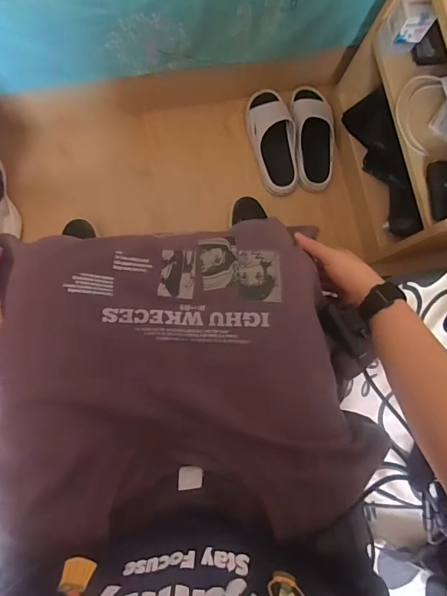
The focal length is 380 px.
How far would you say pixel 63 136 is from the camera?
0.906 metres

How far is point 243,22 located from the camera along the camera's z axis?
0.755 meters

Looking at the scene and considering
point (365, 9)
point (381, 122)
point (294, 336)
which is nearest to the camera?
point (294, 336)

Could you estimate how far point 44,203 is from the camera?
2.947 ft

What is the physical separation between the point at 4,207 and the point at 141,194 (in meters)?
0.320

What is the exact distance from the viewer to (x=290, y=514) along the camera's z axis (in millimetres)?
356

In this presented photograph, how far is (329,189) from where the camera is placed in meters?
1.008

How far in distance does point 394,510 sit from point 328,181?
771mm

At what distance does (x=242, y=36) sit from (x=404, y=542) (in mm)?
962

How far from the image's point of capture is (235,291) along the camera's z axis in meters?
0.391

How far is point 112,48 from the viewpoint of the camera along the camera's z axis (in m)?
0.746

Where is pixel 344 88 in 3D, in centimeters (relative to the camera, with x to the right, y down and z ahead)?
(30.4, -52.8, 93.5)

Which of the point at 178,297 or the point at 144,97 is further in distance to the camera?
the point at 144,97

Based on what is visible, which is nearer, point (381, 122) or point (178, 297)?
point (178, 297)

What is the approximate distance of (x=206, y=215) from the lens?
987 mm

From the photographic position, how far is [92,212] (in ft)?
3.060

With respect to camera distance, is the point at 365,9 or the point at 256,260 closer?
the point at 256,260

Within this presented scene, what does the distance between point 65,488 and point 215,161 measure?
85.5 centimetres

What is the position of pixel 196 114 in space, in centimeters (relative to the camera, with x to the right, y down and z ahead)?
(-7.4, -50.0, 100.7)

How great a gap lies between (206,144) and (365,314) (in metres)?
0.740

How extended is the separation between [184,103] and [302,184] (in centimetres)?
39.1

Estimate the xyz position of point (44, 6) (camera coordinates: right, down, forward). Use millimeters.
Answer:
(-309, -502, 630)

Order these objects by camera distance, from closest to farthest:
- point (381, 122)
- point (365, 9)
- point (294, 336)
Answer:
point (294, 336) → point (365, 9) → point (381, 122)
